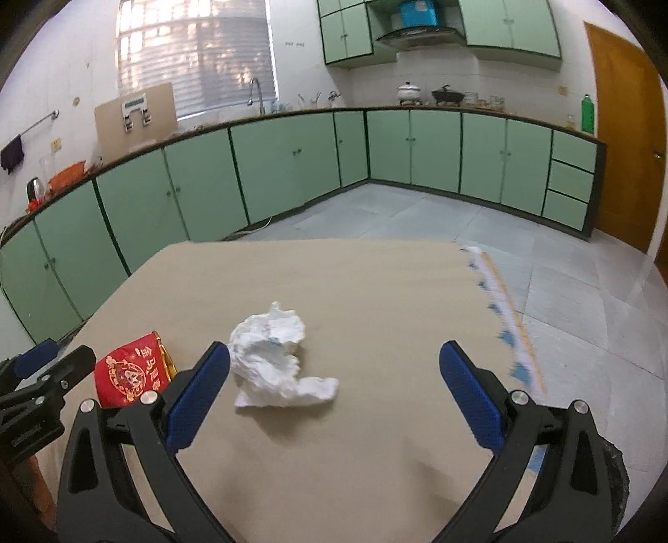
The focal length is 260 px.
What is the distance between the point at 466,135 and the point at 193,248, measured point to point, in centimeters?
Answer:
196.4 centimeters.
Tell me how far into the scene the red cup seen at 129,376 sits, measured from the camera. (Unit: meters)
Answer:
0.153 meters.
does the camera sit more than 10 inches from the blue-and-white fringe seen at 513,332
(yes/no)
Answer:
No.
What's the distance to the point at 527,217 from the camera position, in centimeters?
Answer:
150.3 centimeters.
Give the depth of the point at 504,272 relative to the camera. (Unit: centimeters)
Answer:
105.4 centimeters.
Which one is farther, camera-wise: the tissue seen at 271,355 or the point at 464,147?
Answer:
The point at 464,147.
